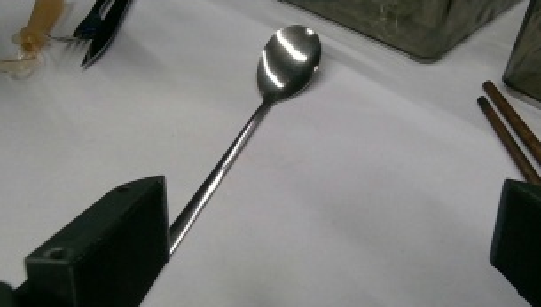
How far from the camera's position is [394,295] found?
133 mm

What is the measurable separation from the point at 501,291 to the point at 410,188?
0.052 m

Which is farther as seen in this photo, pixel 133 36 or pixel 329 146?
pixel 133 36

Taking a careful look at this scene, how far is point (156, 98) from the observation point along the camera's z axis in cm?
24.0

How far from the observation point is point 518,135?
0.173m

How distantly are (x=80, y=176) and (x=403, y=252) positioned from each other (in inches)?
6.38

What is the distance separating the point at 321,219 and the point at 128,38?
22.2 centimetres

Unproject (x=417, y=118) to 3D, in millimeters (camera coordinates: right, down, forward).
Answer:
(74, -18, 190)

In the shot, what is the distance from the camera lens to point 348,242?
0.493 feet

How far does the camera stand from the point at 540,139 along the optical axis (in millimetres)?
170

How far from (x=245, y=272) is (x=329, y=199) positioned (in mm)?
47

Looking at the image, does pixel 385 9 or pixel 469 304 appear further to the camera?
pixel 385 9

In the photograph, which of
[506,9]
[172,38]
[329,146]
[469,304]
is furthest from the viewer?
[172,38]

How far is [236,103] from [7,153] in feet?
0.438

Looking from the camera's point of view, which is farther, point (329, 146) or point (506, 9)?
point (506, 9)

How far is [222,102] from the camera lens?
8.89 inches

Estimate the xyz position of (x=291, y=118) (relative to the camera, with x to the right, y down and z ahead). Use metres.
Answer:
(0.012, -0.019, 0.206)

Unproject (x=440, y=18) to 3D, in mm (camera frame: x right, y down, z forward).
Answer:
(91, -72, 202)

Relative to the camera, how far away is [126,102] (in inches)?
9.52

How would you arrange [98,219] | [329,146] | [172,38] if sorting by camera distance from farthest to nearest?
[172,38] → [329,146] → [98,219]

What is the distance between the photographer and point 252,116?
0.693ft

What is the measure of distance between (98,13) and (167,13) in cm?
5.9

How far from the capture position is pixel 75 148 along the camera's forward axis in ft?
0.722
